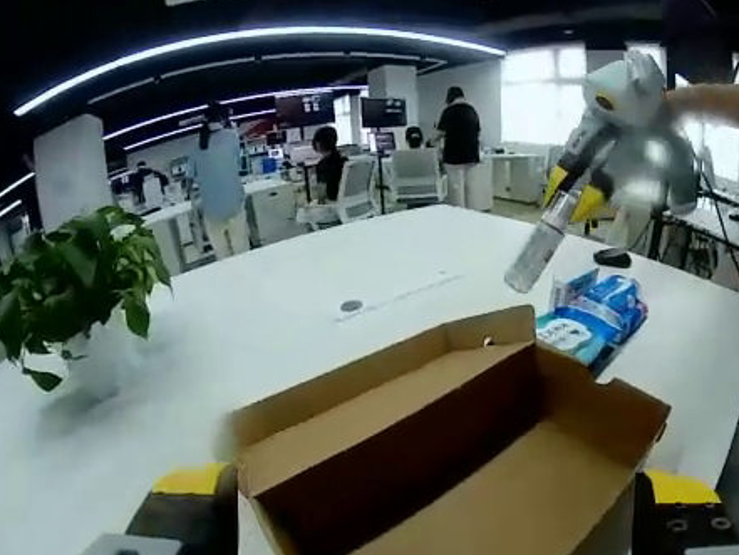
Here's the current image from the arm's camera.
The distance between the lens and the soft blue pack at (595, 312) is 0.4 m.
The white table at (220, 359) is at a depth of 0.5 m.
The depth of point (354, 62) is 5.3 m.
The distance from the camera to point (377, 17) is 3.6 m.
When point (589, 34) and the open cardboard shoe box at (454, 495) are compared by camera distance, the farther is point (589, 34).
